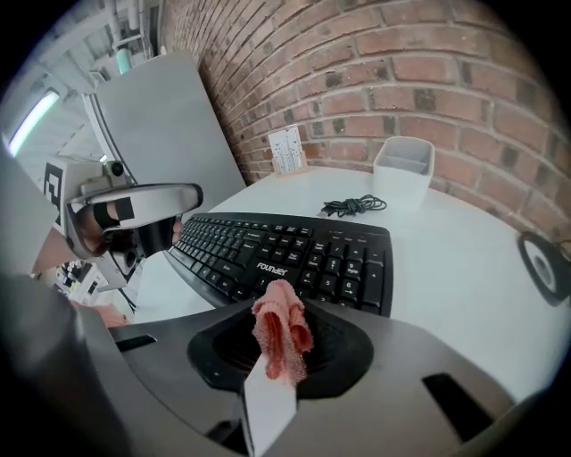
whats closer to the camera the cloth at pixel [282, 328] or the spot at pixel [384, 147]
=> cloth at pixel [282, 328]
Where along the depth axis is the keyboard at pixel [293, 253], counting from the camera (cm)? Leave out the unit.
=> 14.6
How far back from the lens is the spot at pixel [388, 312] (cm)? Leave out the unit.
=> 7.9
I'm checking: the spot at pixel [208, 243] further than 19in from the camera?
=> no
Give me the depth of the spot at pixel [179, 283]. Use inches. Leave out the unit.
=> 7.3
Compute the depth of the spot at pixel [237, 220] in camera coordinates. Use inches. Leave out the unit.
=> 9.3
